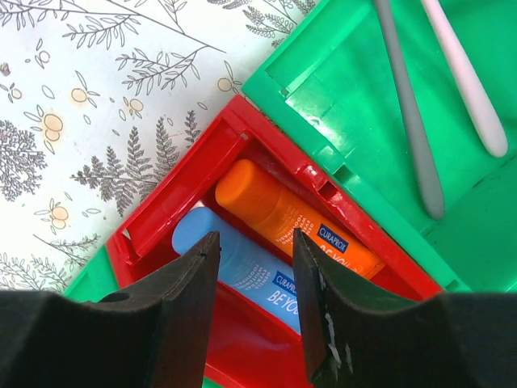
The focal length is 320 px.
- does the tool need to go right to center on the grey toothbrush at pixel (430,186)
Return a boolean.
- true
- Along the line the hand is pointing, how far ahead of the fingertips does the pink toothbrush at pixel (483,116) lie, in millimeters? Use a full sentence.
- For the fingertips to be even with the pink toothbrush at pixel (483,116), the arm must advance 84 mm.
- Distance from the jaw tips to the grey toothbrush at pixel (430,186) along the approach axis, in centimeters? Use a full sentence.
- In the pointing direction, the distance still to close between the jaws and the grey toothbrush at pixel (430,186) is 6.0 cm.
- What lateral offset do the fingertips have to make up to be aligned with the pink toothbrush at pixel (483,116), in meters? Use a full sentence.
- Measured sideways from the fingers, the position of the pink toothbrush at pixel (483,116) is 0.141 m right.
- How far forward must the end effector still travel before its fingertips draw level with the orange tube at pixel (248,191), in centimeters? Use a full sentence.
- Measured along the approach axis, the fingertips are short of the orange tube at pixel (248,191) by 2.2 cm.
